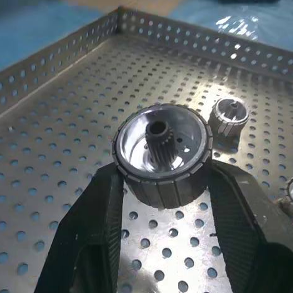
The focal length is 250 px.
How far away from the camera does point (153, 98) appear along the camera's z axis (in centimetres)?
26.7

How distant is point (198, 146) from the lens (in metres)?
0.092

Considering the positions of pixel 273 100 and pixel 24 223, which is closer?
pixel 24 223

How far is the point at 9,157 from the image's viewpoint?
0.186 m

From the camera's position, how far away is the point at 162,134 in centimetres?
8.7

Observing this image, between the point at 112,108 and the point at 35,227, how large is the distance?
0.441ft

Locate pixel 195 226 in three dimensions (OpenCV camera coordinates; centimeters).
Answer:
(3.3, 5.4, 16.7)

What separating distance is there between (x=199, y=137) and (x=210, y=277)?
99 millimetres

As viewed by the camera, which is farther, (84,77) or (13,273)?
(84,77)

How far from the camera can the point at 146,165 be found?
9.8 centimetres

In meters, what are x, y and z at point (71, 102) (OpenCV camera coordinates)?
(-0.075, -0.044, 0.243)

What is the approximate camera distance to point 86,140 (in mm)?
209

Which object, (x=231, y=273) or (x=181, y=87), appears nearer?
(x=231, y=273)

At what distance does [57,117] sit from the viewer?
0.225m

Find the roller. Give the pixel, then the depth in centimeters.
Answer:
[162, 159], 9.4 centimeters

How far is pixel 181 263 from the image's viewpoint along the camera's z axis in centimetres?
14.9

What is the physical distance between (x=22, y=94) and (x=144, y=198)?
19.8cm

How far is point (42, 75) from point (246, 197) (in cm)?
25.1
